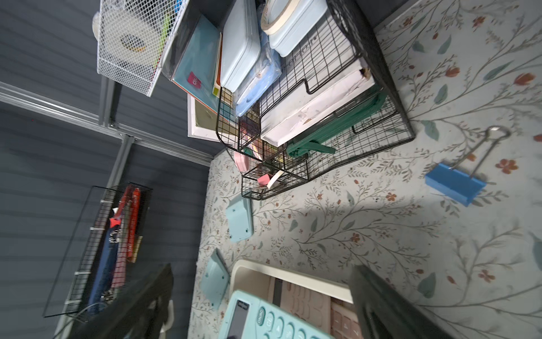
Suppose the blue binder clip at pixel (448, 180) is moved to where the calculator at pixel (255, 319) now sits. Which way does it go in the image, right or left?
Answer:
Left
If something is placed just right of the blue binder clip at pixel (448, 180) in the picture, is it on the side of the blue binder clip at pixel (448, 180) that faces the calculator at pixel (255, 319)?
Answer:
No
